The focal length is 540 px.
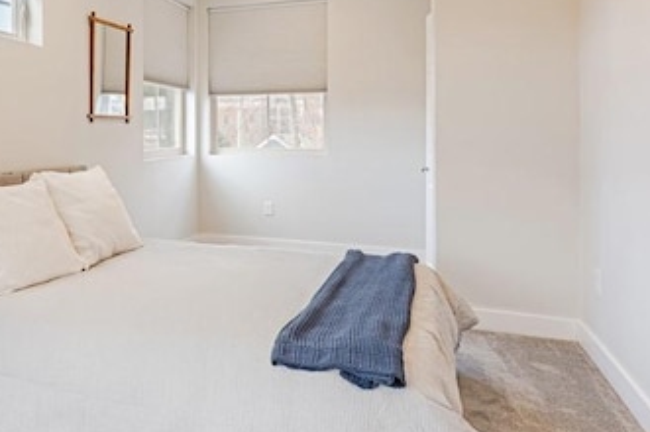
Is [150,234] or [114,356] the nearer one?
[114,356]

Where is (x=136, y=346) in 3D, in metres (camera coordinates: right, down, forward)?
(-0.64, 0.43, 1.83)

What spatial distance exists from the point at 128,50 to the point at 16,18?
3.38 feet

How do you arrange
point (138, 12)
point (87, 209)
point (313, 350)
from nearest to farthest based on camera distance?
point (313, 350), point (87, 209), point (138, 12)

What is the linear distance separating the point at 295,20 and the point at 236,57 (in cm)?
67

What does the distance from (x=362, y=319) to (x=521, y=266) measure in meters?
1.81

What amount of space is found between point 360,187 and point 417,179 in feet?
1.67

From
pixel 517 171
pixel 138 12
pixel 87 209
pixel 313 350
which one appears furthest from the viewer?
pixel 138 12

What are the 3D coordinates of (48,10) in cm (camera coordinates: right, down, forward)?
(-167, -123, 297)

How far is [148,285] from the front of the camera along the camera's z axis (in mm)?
2285

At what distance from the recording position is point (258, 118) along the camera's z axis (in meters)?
5.20

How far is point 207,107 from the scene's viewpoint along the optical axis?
16.9 ft

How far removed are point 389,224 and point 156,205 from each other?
2056mm

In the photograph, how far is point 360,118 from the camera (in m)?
4.88

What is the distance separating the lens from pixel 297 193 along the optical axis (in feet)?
16.8

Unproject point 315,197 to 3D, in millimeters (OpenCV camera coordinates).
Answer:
(-115, -196, 5107)

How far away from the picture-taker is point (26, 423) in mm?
1917

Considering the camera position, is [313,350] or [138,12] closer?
[313,350]

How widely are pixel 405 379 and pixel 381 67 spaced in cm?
361

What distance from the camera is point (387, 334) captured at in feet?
5.80

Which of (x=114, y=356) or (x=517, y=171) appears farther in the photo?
(x=517, y=171)

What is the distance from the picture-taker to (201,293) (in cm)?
221

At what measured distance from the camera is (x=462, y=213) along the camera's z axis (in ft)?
11.2
